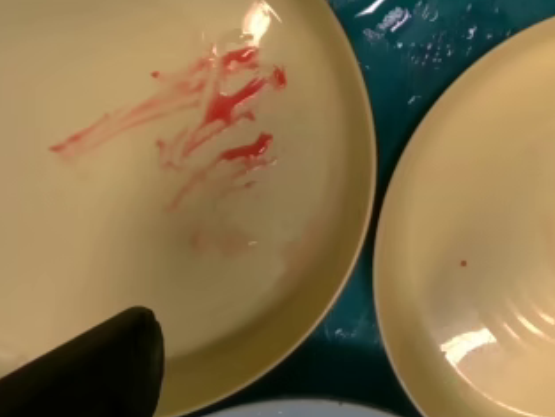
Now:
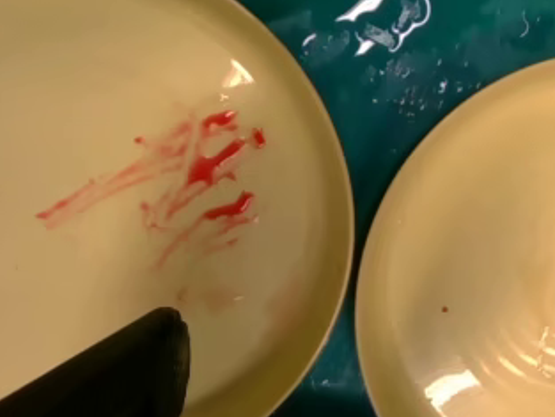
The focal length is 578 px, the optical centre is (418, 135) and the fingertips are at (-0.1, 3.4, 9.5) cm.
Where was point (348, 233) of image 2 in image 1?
[369, 180]
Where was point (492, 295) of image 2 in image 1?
[512, 251]
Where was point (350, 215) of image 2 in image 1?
[372, 162]
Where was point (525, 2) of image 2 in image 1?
out of view
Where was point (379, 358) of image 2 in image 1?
[396, 310]
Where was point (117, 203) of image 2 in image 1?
[132, 139]
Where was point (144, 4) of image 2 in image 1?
out of view
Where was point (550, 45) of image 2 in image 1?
out of view
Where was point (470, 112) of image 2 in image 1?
[499, 60]
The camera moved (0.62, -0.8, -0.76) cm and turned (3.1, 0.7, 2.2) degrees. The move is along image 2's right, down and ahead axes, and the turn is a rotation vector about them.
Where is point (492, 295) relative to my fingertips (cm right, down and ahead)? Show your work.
Match in image 1: (512, 251)
Lens distortion: small
Corrected for the turn = (512, 251) rotated by (-3.1, -0.7, -2.2) degrees = (511, 280)
Disparity in x = 511 − 492 = 19 px
Pixels from centre = 511 − 418 = 93 px
Depth = (focal length × move right − pixels from centre × move ahead) / disparity = (578 × 0.62 − 93 × (-0.76)) / 19 = (358.36 − (-70.68)) / 19 = 429.04 / 19 = 22.6 cm
Right of the camera = (x − centre x) × depth / focal length = (492 − 418) × 22.6 / 578 = 2.9 cm
Down from the camera = (y − centre y) × depth / focal length = (295 − 135) × 22.6 / 578 = 6.3 cm
From the fingertips = (right, down, depth) − fingertips = (2.9, 6.3, 22.6) − (-0.1, 3.4, 9.5) = (3.0, 2.9, 13.1) cm
Between the fingers? no
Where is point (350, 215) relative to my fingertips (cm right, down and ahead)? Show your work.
Match in image 1: (372, 162)
Lens distortion: small
Corrected for the turn = (372, 162) rotated by (-3.1, -0.7, -2.2) degrees = (366, 195)
Disparity in y = 195 − 215 = -20 px
Pixels from centre = 195 − 135 = 60 px
Depth = (focal length × move down − pixels from centre × move ahead) / disparity = (578 × (-0.8) − 60 × (-0.76)) / (-20) = (-462.4 − (-45.6)) / (-20) = -416.8 / (-20) = 20.8 cm
Right of the camera = (x − centre x) × depth / focal length = (350 − 418) × 20.8 / 578 = -2.4 cm
Down from the camera = (y − centre y) × depth / focal length = (215 − 135) × 20.8 / 578 = 2.9 cm
From the fingertips = (right, down, depth) − fingertips = (-2.4, 2.9, 20.8) − (-0.1, 3.4, 9.5) = (-2.3, -0.5, 11.3) cm
Between the fingers? no
